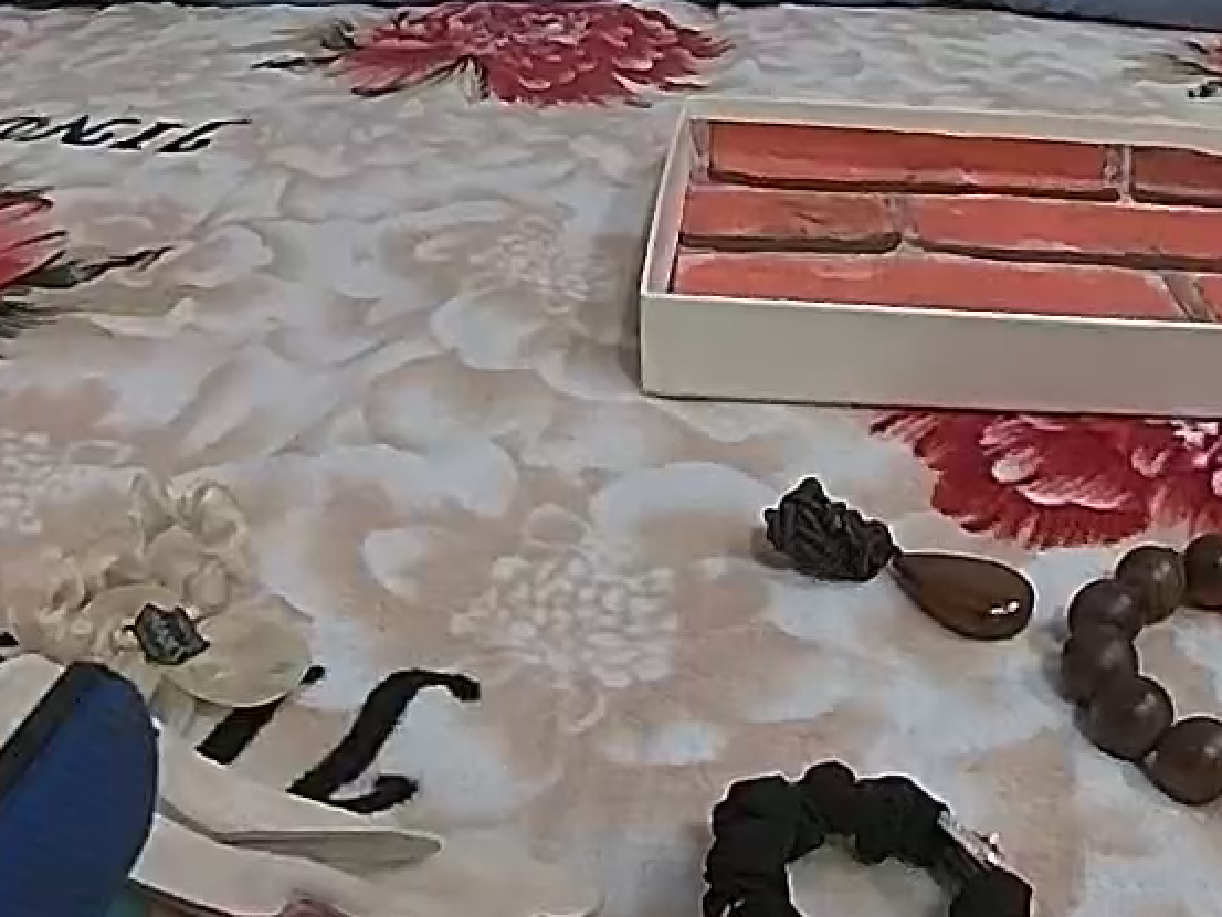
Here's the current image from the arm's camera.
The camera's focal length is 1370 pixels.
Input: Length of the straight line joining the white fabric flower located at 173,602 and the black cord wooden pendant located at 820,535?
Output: 162 mm
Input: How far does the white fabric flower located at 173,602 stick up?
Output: 23 mm
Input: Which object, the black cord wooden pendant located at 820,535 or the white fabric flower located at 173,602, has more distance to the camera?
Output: the black cord wooden pendant
